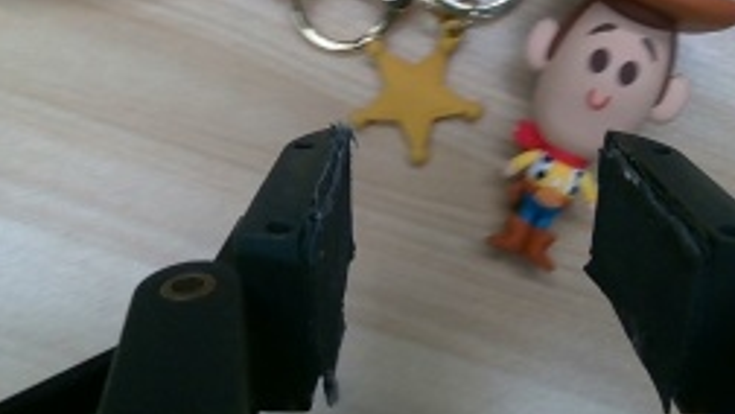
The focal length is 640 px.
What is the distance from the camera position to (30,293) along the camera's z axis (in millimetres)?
153

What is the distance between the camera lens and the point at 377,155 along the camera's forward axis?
5.90 inches

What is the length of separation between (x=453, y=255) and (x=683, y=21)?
0.071 m

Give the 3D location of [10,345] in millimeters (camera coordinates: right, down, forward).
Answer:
(-81, 31, 154)

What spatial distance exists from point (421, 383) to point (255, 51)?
87 millimetres

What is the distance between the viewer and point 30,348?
0.154 m

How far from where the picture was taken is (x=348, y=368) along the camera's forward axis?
15.2 centimetres

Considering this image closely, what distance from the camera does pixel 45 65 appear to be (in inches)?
5.97

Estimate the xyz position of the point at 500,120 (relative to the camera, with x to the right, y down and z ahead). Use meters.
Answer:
(0.032, -0.020, 0.147)

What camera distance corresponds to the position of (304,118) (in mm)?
149

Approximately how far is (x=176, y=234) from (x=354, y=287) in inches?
1.68

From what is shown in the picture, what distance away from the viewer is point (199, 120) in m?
0.150

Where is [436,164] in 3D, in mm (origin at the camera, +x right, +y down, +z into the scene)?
(16, -10, 149)

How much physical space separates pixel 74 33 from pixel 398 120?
0.078 m

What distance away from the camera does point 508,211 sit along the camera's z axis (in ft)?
0.485

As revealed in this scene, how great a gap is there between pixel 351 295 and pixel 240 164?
40 millimetres

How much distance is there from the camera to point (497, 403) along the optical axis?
151mm

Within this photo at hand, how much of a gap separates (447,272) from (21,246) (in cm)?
9.8
